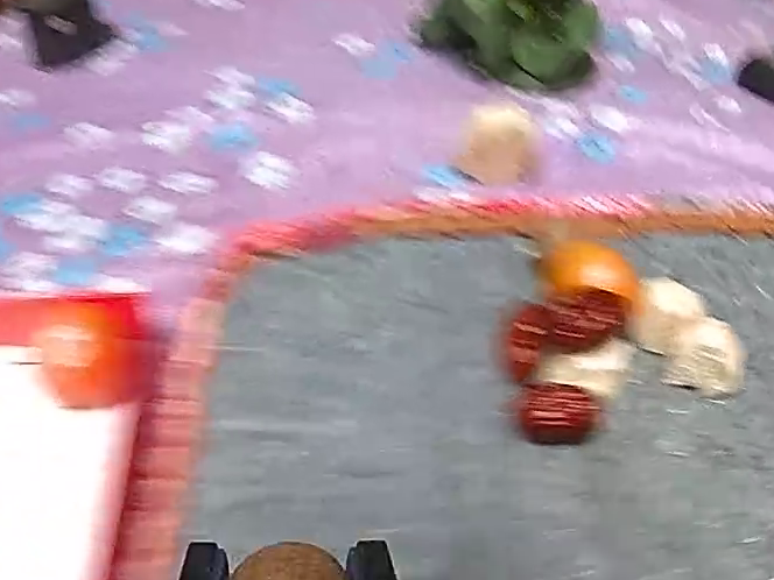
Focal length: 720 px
Horizontal centring check: should the small orange fruit at pixel (84,361) move left or right, with the camera held still?
Answer: right
With fingers that open to 0.02 m, is the small orange fruit at pixel (84,361) too wide for the gripper to close around it? Reply YES or NO.
Answer: YES
